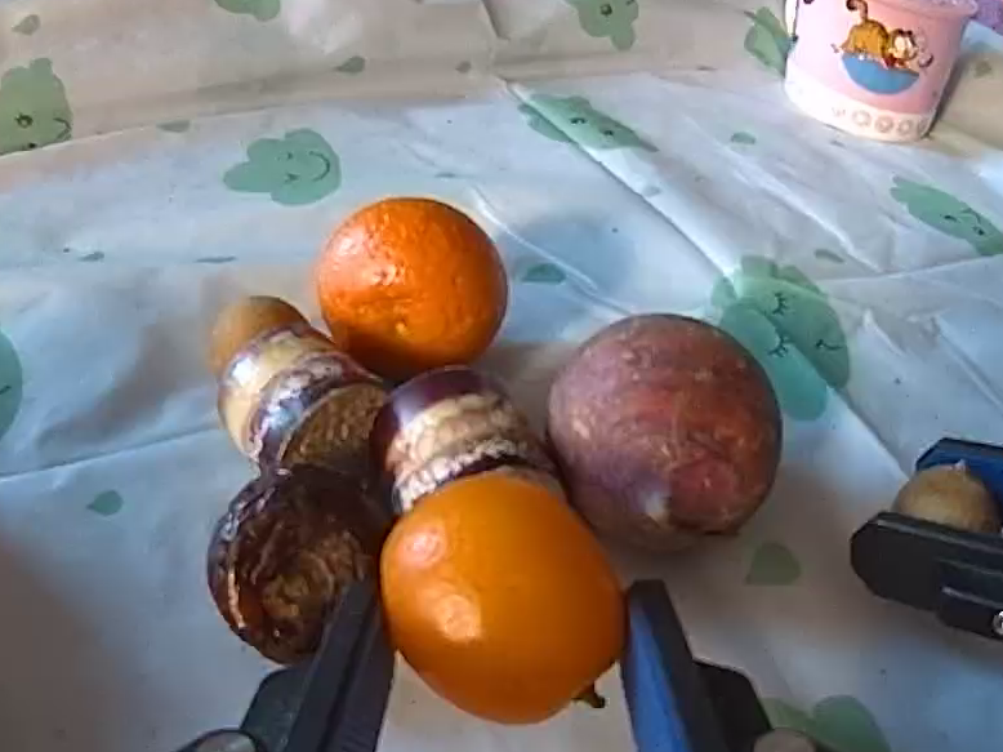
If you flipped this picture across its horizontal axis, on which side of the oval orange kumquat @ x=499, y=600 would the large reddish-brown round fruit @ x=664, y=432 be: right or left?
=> Right.
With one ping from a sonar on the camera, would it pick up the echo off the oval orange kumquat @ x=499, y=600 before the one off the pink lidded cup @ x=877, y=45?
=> Yes.
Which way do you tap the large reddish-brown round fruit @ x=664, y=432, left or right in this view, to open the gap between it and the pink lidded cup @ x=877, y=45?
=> Left.
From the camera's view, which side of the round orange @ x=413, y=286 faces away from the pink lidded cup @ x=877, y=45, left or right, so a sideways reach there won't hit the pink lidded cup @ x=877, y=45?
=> Left.
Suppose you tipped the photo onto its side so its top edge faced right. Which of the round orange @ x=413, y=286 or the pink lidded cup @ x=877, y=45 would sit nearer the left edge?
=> The round orange.
